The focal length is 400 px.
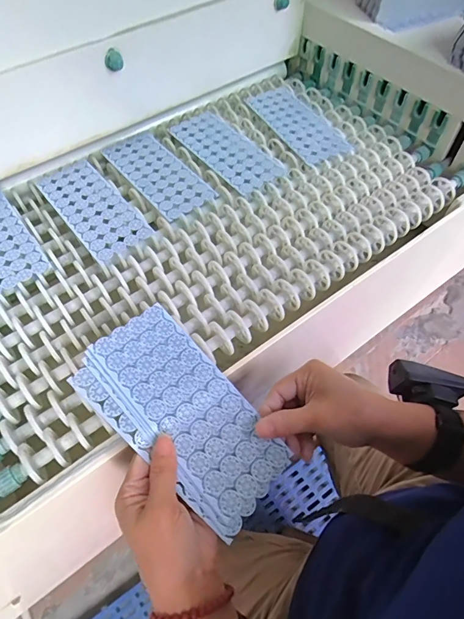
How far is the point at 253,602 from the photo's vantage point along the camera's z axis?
0.46 metres

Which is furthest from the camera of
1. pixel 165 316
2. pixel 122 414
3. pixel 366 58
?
pixel 366 58

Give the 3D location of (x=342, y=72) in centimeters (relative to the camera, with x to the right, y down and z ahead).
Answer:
(18.5, -39.5, 66.1)

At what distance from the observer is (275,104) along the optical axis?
0.65m

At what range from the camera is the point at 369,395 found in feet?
1.12

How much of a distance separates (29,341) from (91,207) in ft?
0.64

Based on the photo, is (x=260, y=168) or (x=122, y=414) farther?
(x=260, y=168)

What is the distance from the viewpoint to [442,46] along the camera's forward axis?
21.25 inches

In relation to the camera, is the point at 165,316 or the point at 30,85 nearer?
the point at 165,316

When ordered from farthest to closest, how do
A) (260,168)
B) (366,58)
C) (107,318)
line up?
(366,58), (260,168), (107,318)

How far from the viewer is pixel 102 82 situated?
527 millimetres

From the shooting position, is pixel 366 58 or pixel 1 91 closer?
pixel 1 91

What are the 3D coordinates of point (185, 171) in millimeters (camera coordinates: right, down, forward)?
(-65, -194, 555)

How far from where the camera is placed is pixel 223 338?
422 mm

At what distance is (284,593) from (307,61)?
802mm

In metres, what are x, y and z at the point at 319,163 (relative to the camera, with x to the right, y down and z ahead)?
(0.126, -0.210, 0.572)

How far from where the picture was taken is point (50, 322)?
17.62 inches

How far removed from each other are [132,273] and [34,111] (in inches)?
9.54

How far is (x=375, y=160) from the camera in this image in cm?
57.6

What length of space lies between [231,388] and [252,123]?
1.536ft

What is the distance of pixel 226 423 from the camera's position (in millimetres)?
343

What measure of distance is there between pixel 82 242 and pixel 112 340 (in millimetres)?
179

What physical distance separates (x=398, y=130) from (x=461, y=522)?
564 millimetres
